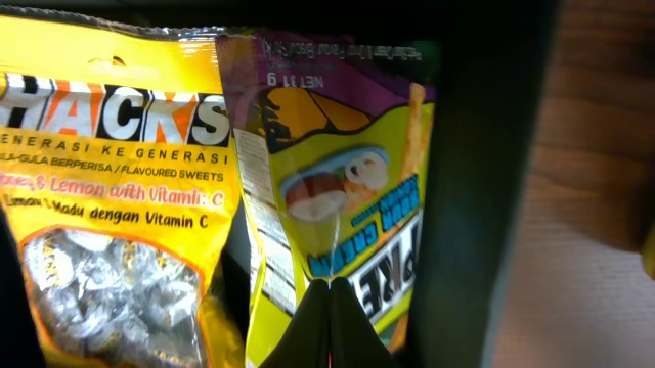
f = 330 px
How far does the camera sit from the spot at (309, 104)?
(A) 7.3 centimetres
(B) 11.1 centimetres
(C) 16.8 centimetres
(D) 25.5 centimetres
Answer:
B
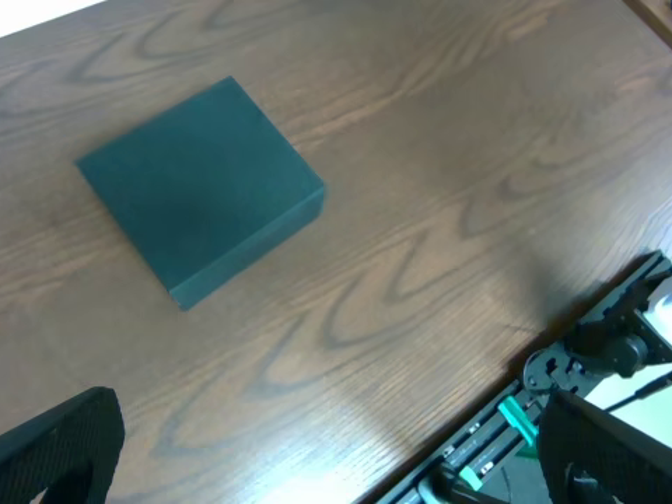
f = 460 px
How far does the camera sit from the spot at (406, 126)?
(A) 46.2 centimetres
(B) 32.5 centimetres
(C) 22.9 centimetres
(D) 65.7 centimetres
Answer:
D
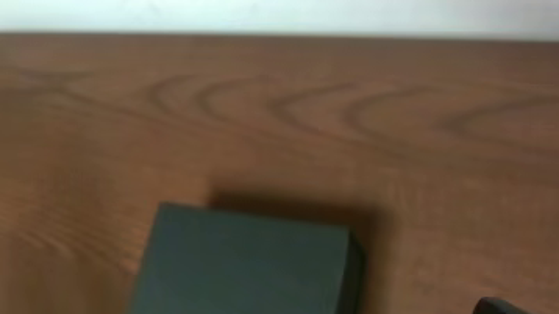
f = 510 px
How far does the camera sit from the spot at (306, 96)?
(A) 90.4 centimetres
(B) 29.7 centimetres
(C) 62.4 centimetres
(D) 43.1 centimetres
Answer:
C
